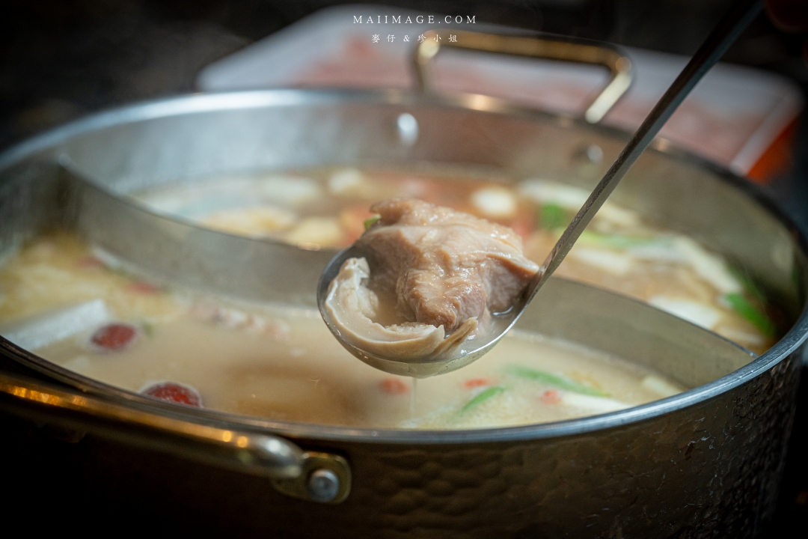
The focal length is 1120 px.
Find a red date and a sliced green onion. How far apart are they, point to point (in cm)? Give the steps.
Red date: at (174, 394), depth ~ 37.9 cm
Sliced green onion: at (554, 380), depth ~ 39.6 cm
Gap in the image plane ~ 13.0 cm
Depth gap = 39.6 - 37.9 = 1.7 cm
Total distance = sqrt(gap in the image plane**2 + depth gap**2) = sqrt(13.0**2 + 1.7**2) = 13.1 cm
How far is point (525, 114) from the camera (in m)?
0.55
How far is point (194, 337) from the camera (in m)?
0.42
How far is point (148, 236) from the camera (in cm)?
44.9
